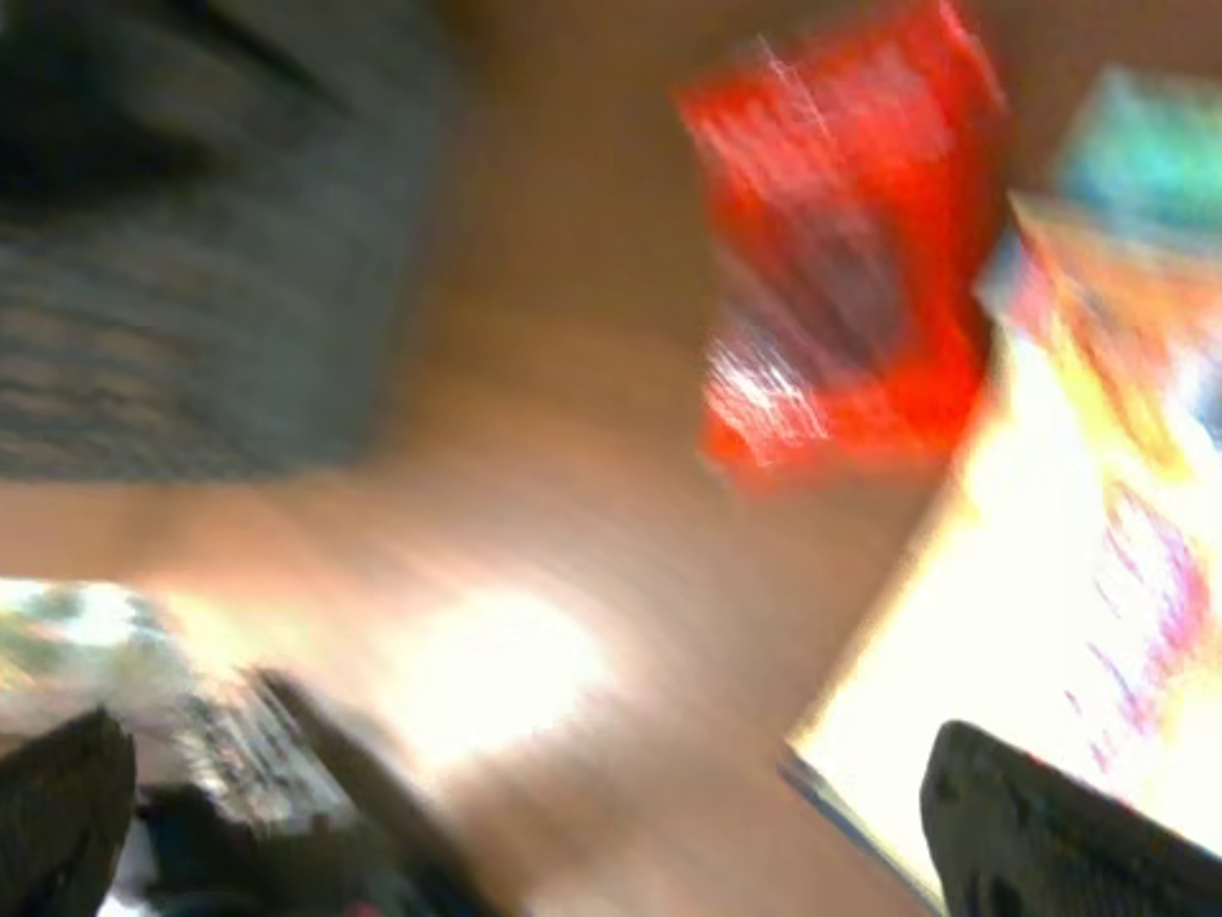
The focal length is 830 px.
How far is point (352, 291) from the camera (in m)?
0.556
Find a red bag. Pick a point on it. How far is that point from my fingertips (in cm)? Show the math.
Where the fingertips would meet: pixel (522, 759), depth ≈ 9.5 cm
Red bag: pixel (846, 131), depth ≈ 32.3 cm
Ahead = object depth - fingertip depth = 32.3 - 9.5 = 22.8 cm
Right of the fingertips ≈ 12.7 cm
Down from the fingertips ≈ -16.2 cm
Straight-line distance = sqrt(ahead^2 + right^2 + down^2) = sqrt(22.8^2 + 12.7^2 + (-16.2)^2) = 30.7 cm
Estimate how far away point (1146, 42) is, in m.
0.277
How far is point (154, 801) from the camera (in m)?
0.421
